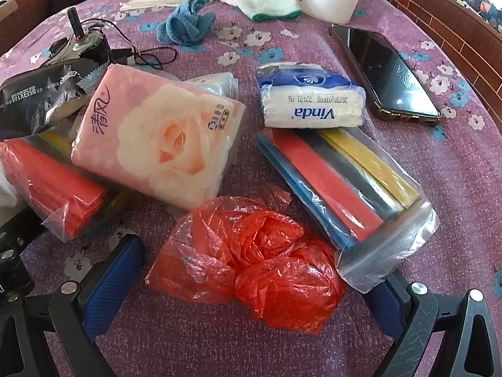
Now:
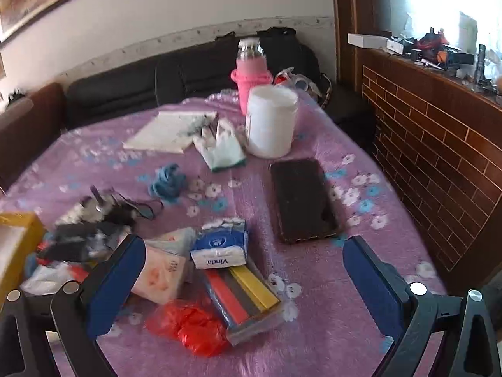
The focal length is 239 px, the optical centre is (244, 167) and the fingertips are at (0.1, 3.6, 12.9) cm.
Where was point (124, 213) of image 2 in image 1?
[114, 59]
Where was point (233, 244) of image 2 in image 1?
[343, 85]
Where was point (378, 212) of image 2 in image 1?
[474, 111]
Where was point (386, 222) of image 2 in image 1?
[484, 124]
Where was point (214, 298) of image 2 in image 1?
[302, 188]
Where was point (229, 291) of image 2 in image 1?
[333, 174]
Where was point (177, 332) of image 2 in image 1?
[234, 282]
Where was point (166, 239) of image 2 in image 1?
[192, 82]
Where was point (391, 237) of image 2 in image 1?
[492, 145]
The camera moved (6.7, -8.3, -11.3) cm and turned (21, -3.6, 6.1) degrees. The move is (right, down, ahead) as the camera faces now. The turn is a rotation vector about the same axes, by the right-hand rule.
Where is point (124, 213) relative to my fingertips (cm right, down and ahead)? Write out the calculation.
Same point in image 1: (114, 59)
Lens distortion: too large to triangulate
Estimated depth ≈ 31.9 cm
Right of the camera ≈ -17.8 cm
Down from the camera ≈ 6.9 cm
Offset = (right, down, depth) - fingertips = (-17.8, 6.9, 31.9) - (0.1, 3.6, 12.9) = (-17.9, 3.3, 19.0) cm
Between the fingers? no
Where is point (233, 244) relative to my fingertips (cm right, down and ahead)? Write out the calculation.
Same point in image 1: (343, 85)
Lens distortion: noticeable, but triangulation still works here
Without the rotation = (343, 85) rotated by (-21, 3.6, -6.1) degrees = (350, 164)
Disparity in x = 350 - 233 = 117 px
Pixels from centre = 350 - 244 = 106 px
Depth = (focal length * move right - pixels from centre * move ahead) / disparity = (239 * 6.7 - 106 * (-11.3)) / 117 = (1601.3 - (-1197.8)) / 117 = 2799.1 / 117 = 23.9 cm
Right of the camera ≈ -1.1 cm
Down from the camera ≈ 8.0 cm
Offset = (right, down, depth) - fingertips = (-1.1, 8.0, 23.9) - (0.1, 3.6, 12.9) = (-1.2, 4.4, 11.0) cm
Between the fingers? no
